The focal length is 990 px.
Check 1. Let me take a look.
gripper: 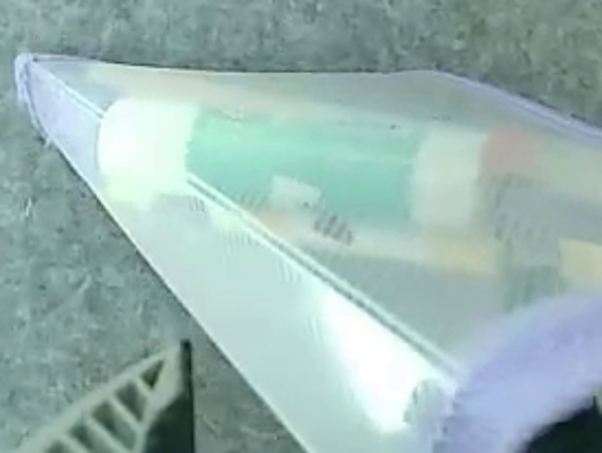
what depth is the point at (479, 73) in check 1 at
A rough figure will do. The camera is separated from the point at (479, 73) in check 1 by 33 cm.
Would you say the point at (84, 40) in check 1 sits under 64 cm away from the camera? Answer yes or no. yes
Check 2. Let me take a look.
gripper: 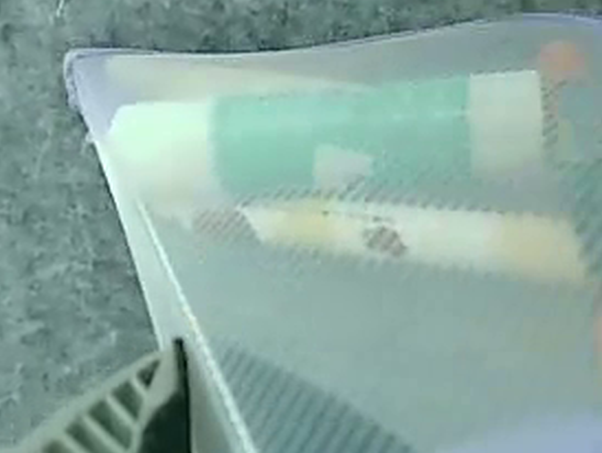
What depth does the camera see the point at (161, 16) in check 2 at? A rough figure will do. The camera sees the point at (161, 16) in check 2 at a depth of 26 cm.
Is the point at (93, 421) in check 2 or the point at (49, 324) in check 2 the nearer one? Between the point at (93, 421) in check 2 and the point at (49, 324) in check 2, the one more in the foreground is the point at (93, 421) in check 2.
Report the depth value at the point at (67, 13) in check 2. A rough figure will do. The distance between the camera and the point at (67, 13) in check 2 comes out to 25 cm.
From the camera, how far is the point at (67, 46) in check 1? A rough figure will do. The point at (67, 46) in check 1 lies at roughly 29 cm from the camera.
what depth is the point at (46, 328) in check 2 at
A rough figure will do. Looking through the camera, the point at (46, 328) in check 2 is about 26 cm away.
